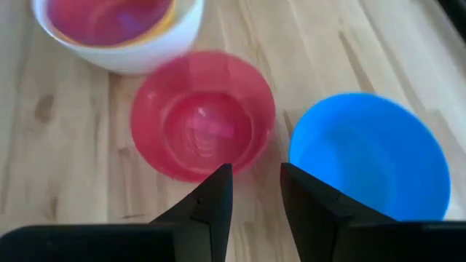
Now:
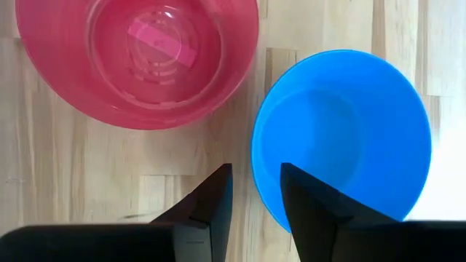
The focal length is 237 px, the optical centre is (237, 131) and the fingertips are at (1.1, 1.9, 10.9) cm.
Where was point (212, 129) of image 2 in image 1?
[259, 179]
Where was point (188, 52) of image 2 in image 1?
[228, 127]
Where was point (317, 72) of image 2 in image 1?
[324, 115]
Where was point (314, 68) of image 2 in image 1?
[321, 112]
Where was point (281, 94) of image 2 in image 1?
[303, 139]
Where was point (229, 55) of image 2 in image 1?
[257, 121]
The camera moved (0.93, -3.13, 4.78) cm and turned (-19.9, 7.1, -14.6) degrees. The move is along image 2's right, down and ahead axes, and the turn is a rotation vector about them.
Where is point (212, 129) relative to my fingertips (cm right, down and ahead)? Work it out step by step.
Match in image 1: (259, 179)
Lens distortion: small
Without the rotation = (259, 179) rotated by (19.9, -7.1, 14.6) degrees = (227, 97)
Disparity in y = 97 - 129 = -32 px
Pixels from centre = 97 - 131 = -34 px
Depth = (focal length · move down - pixels from centre · move ahead) / disparity = (237 · (-3.13) - (-34) · 4.78) / (-32) = (-741.81 - (-162.52)) / (-32) = -579.29 / (-32) = 18.1 cm
Right of the camera = (x - centre x) · depth / focal length = (212 - 237) · 18.1 / 237 = -1.9 cm
Down from the camera = (y - centre y) · depth / focal length = (129 - 131) · 18.1 / 237 = -0.2 cm
From the fingertips = (right, down, depth) - fingertips = (-1.9, -0.2, 18.1) - (1.1, 1.9, 10.9) = (-3.0, -2.1, 7.2) cm
Between the fingers? no
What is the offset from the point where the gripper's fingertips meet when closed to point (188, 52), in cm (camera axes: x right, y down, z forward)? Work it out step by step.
Match in image 1: (228, 127)
Lens distortion: small
Without the rotation = (228, 127) rotated by (19.9, -7.1, 14.6) degrees = (209, 34)
Disparity in x = 209 - 188 = 21 px
Pixels from centre = 209 - 237 = -28 px
Depth = (focal length · move right - pixels from centre · move ahead) / disparity = (237 · 0.93 - (-28) · 4.78) / 21 = (220.41 - (-133.84)) / 21 = 354.25 / 21 = 16.9 cm
Right of the camera = (x - centre x) · depth / focal length = (188 - 237) · 16.9 / 237 = -3.5 cm
Down from the camera = (y - centre y) · depth / focal length = (52 - 131) · 16.9 / 237 = -5.6 cm
From the fingertips = (right, down, depth) - fingertips = (-3.5, -5.6, 16.9) - (1.1, 1.9, 10.9) = (-4.6, -7.5, 6.0) cm
Between the fingers? no
